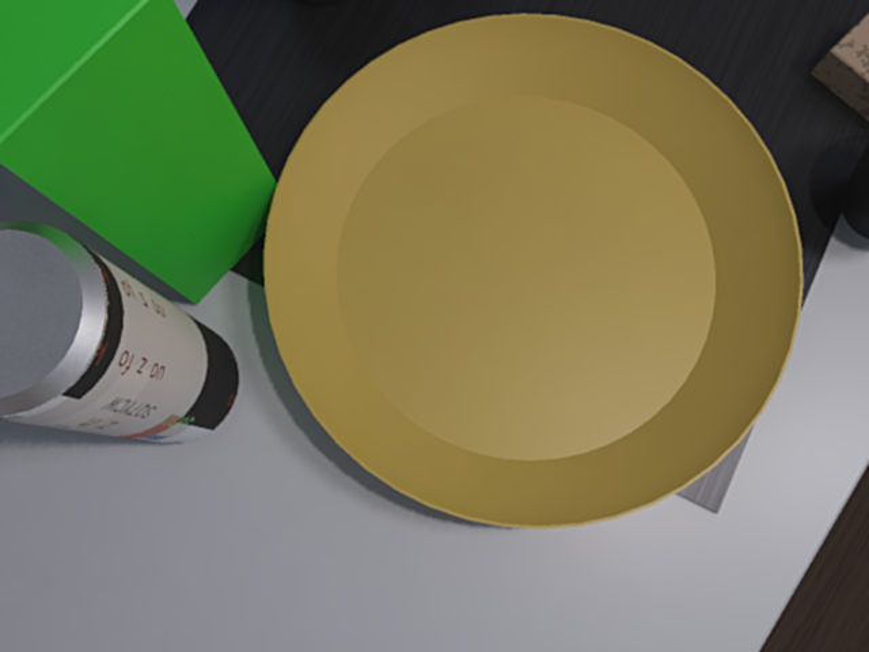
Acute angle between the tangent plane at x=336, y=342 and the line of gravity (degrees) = 50
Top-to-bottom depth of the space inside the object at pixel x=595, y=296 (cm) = 2.4
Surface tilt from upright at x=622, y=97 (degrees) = 49
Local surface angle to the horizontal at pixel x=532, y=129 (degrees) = 0
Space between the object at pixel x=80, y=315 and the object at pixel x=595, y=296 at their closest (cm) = 2.3
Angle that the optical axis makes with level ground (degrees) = 78
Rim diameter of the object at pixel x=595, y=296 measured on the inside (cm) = 21.7
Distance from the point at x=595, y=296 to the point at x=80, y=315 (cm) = 20.7
